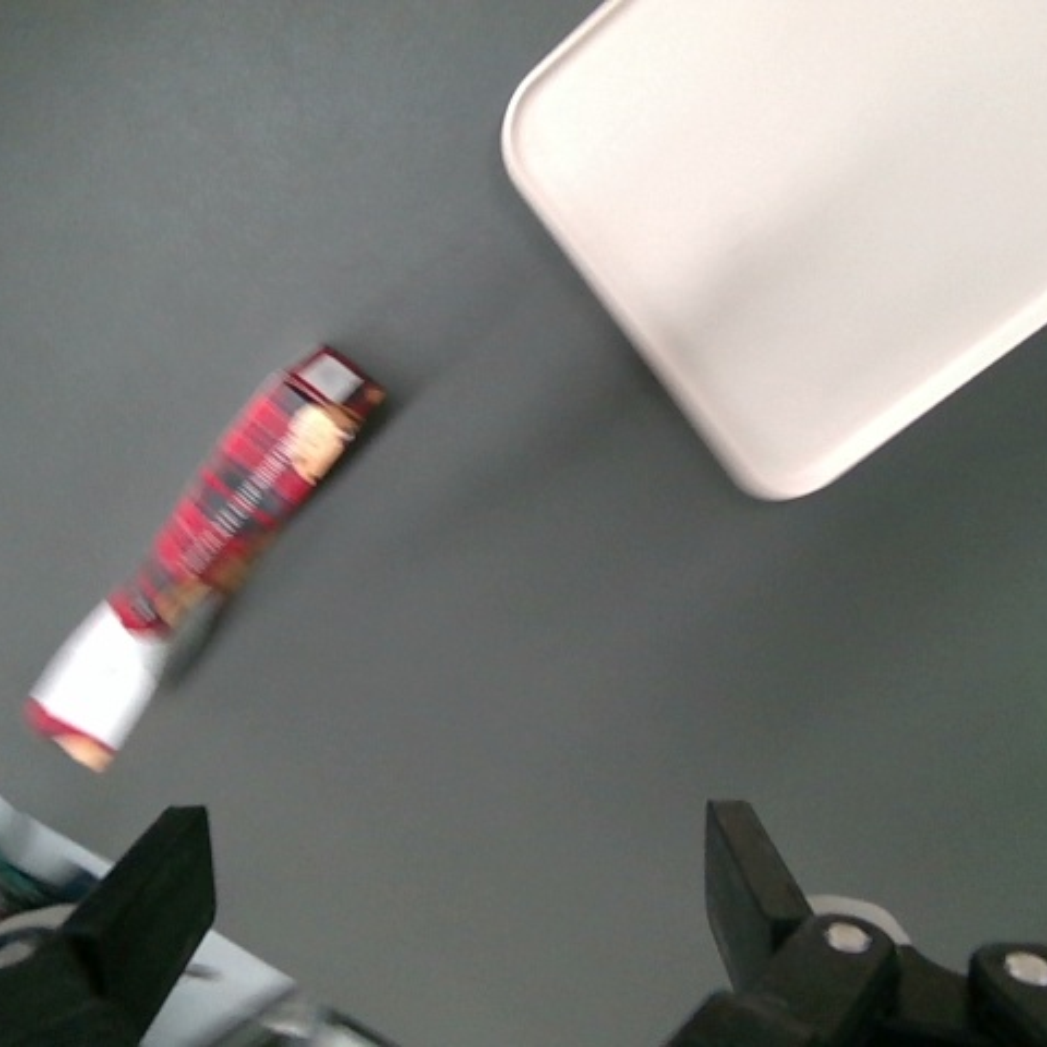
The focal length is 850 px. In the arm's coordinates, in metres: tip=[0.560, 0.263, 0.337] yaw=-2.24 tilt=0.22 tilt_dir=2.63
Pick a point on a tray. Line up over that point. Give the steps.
Tray: pixel (858, 208)
Going straight down, the gripper lands at: (466, 409)
Gap right in the image ≈ 0.203 m
Gap up in the image ≈ 0.102 m
Image right, in the arm's axes = (cos(yaw), sin(yaw)) = (cos(-2.24), sin(-2.24)) = (-0.620, -0.784)
Image up, in the arm's axes = (-sin(yaw), cos(yaw)) = (0.784, -0.620)
Move = gap right × image right + gap up × image up = 0.203 × (-0.620, -0.784) + 0.102 × (0.784, -0.620) = (-0.046, -0.222) m
Target = tip + move = (0.560, 0.263) + (-0.046, -0.222) = (0.514, 0.041) m
Distance to move = √((-0.046)² + (-0.222)²) = 0.227 m
Lined up already (within 0.02 m)? 0.227 ≥ 0.02, so no
